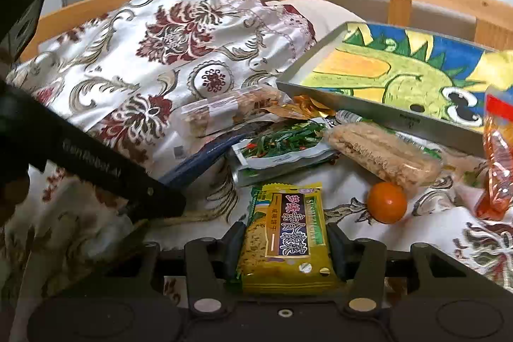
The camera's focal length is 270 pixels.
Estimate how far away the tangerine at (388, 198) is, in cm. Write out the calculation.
Actual size ≈ 3.1 cm
Endpoints: (377, 221), (396, 184)
Size in pixels = √((396 − 377)² + (221 − 184)²) = 42 px
Distance = focal length × actual size ÷ size in pixels = 270 × 3.1 ÷ 42 = 19.9 cm
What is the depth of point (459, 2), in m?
0.355
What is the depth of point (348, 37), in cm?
45.9
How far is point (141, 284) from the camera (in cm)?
5.9
